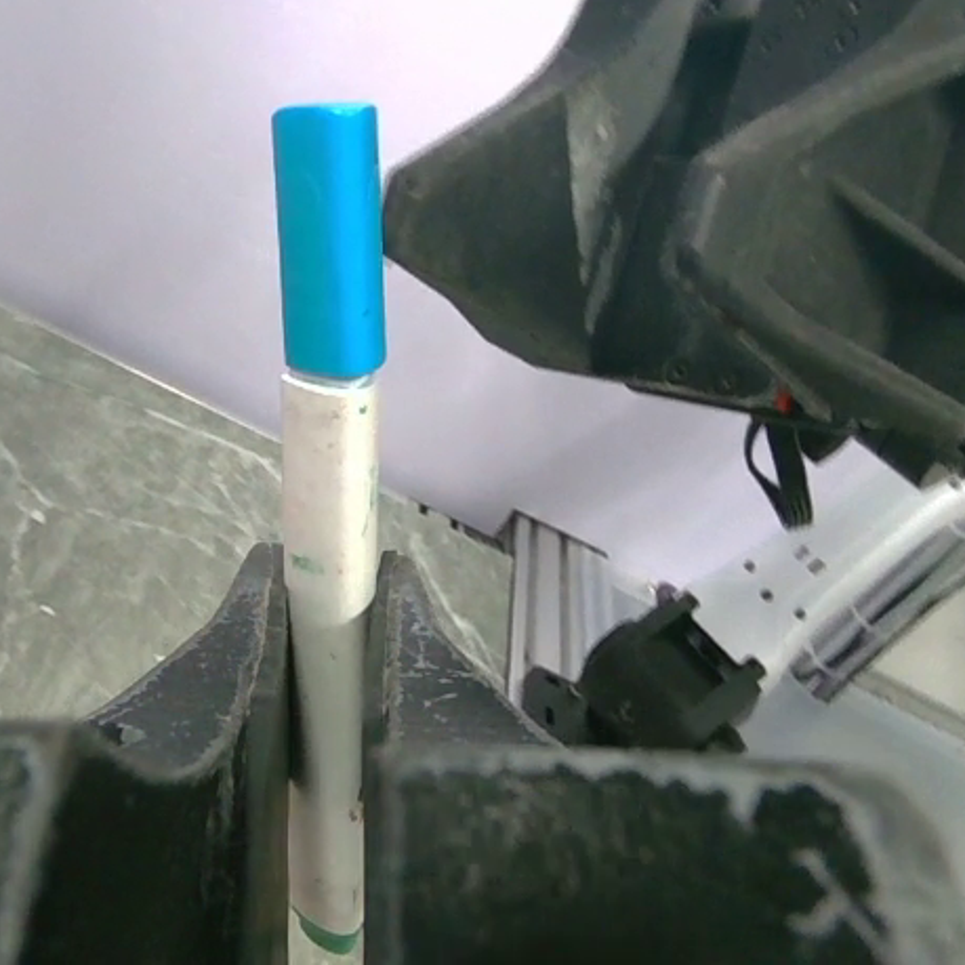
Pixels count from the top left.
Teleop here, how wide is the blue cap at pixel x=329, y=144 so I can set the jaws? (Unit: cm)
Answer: Approximately 1.1 centimeters.
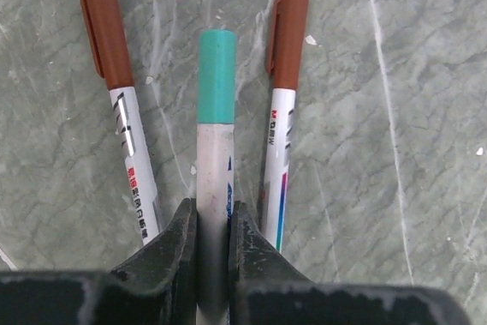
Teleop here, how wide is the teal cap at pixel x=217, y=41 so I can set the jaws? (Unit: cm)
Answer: Approximately 1.1 centimeters.
